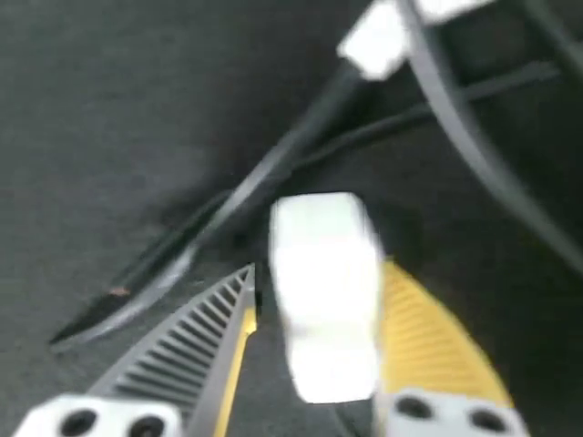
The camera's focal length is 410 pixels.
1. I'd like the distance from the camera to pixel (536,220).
113 millimetres
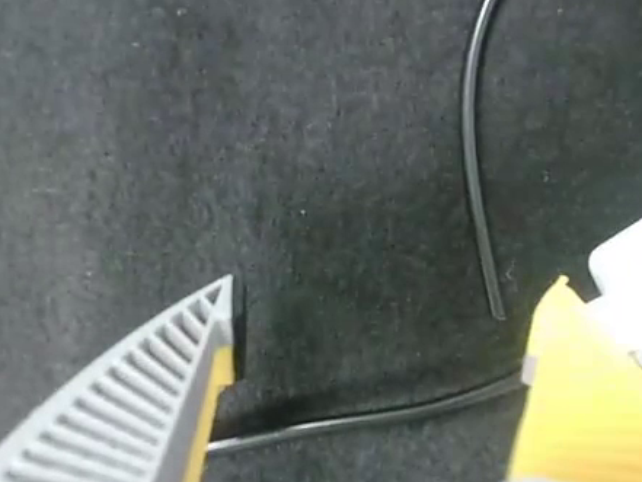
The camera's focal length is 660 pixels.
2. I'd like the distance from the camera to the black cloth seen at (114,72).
137 millimetres
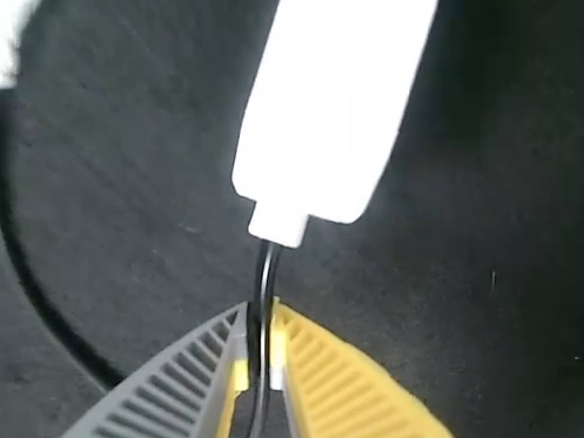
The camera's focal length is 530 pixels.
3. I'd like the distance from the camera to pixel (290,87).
108 millimetres
